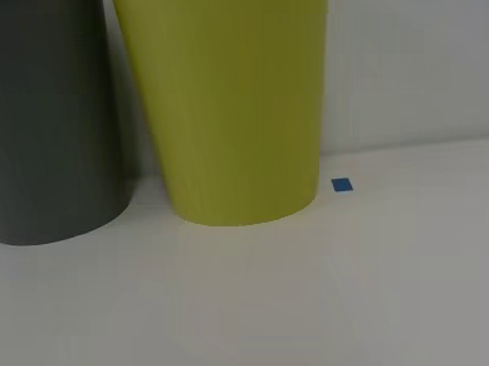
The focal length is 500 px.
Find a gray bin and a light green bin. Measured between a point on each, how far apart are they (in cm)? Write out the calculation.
Gray bin: at (30, 118), depth ≈ 42.7 cm
Light green bin: at (235, 86), depth ≈ 39.9 cm
Offset across the image ≈ 17.8 cm
Depth offset = 42.7 - 39.9 = 2.8 cm
Distance = √(offset across the image² + depth offset²) = √(17.8² + 2.8²) = 18.0 cm
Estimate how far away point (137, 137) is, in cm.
60.4
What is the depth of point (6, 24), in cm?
38.4
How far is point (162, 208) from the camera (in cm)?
53.8
